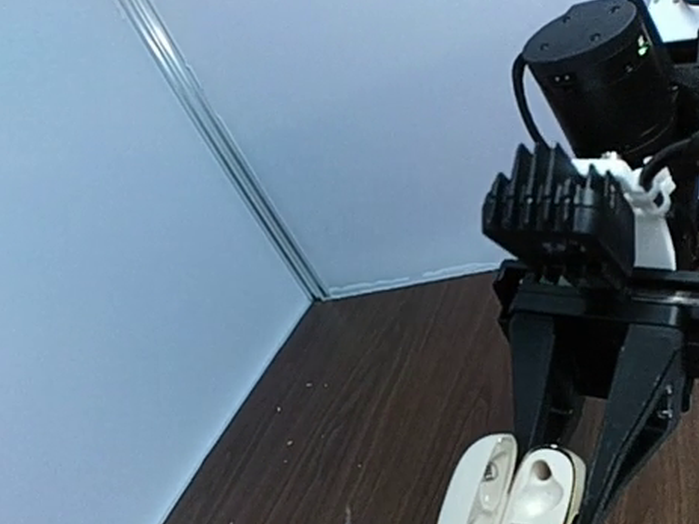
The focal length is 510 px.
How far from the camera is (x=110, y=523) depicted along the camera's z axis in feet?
1.968

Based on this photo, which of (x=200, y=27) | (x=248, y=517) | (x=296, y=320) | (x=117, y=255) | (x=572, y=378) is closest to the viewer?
(x=572, y=378)

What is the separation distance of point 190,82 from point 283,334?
0.500m

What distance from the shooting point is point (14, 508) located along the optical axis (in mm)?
505

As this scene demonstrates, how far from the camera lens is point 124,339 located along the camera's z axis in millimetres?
699

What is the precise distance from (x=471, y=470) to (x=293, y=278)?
0.864 metres

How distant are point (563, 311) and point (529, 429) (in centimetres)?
4.6

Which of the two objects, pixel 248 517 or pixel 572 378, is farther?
pixel 248 517

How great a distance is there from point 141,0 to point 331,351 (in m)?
0.708

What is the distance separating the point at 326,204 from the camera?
35.69 inches

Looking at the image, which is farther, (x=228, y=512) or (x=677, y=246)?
(x=228, y=512)

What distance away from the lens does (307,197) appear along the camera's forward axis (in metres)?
0.915

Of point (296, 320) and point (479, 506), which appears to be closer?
point (479, 506)

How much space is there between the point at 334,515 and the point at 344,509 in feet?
0.045

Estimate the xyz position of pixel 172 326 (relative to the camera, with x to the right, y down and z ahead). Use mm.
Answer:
(-280, 100, 768)

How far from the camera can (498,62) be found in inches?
24.47

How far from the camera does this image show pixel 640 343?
0.502 ft

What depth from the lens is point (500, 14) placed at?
582 millimetres

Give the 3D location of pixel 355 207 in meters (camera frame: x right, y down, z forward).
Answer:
(0.010, -0.094, 0.882)

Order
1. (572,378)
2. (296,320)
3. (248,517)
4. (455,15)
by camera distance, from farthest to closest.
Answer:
(296,320), (455,15), (248,517), (572,378)

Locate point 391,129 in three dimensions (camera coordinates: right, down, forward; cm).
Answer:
(6.3, -20.3, 75.7)

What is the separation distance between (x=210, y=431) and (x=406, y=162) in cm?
53.1

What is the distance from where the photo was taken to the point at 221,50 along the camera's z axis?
80.3cm
